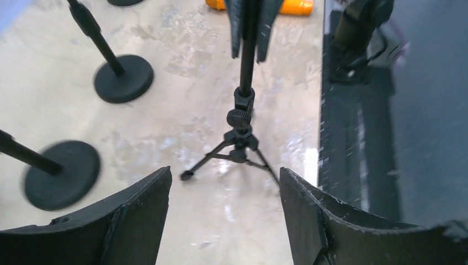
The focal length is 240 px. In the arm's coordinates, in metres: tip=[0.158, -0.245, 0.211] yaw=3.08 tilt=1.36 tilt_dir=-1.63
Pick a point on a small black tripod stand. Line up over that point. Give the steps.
Small black tripod stand: at (239, 137)
Going straight down, the gripper lands at: (234, 225)
Offset right in the image ~ 0.008 m
Offset up in the image ~ 0.080 m
Image right, in the arm's axes = (cos(yaw), sin(yaw)) = (cos(3.08), sin(3.08)) = (-0.998, 0.062)
Image up, in the arm's axes = (-sin(yaw), cos(yaw)) = (-0.062, -0.998)
Move = offset right * image right + offset up * image up = 0.008 * (-0.998, 0.062) + 0.080 * (-0.062, -0.998) = (-0.013, -0.079) m
New position = tip + move = (0.158, -0.245) + (-0.013, -0.079) = (0.145, -0.324) m
Length of the move = sqrt((-0.013)**2 + (-0.079)**2) = 0.080 m
Lined up already (within 0.02 m)? 0.080 >= 0.02, so no
